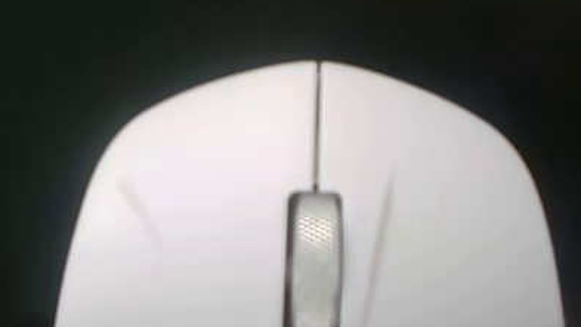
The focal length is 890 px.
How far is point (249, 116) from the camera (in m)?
0.111
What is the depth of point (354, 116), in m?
0.111
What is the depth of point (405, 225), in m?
0.106
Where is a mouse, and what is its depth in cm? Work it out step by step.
Position in the image: (311, 284)
Endpoints: (65, 269), (555, 269)
Size in the image = 555 - 65 = 490 px
Real size ≈ 5.9 cm
Depth = focal length × real size / size in the image = 890 × 5.9 / 490 = 10.7 cm
